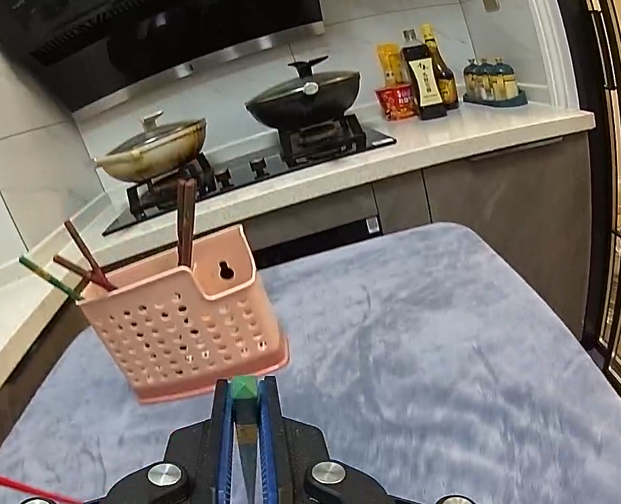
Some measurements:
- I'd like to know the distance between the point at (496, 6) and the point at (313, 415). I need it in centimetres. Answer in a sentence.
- The distance is about 128.3 cm.
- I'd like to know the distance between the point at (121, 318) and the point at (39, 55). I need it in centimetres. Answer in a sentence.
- The distance is about 103.0 cm.
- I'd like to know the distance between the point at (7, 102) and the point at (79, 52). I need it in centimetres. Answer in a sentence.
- The distance is about 28.6 cm.
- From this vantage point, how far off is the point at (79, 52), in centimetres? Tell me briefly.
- Close to 102.2 cm.
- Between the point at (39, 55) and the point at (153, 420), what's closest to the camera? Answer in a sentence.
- The point at (153, 420) is the nearer one.
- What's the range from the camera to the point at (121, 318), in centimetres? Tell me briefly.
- About 37.8 cm from the camera.
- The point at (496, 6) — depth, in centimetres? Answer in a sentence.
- It's about 103.5 cm away.
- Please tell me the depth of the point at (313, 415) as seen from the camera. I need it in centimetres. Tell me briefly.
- Around 34.6 cm.
